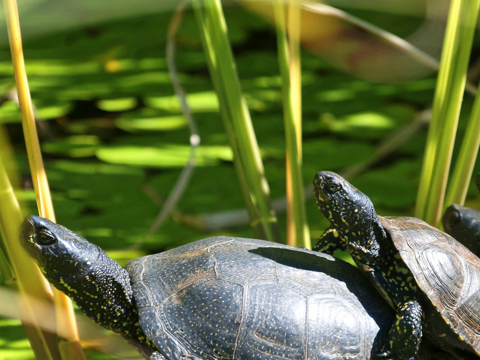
Depth reading at the floating green leaf at [163, 154]? Use cm. Number only. 54.4
The floating green leaf at [163, 154] — real length? Use cm. Number only. 10.0
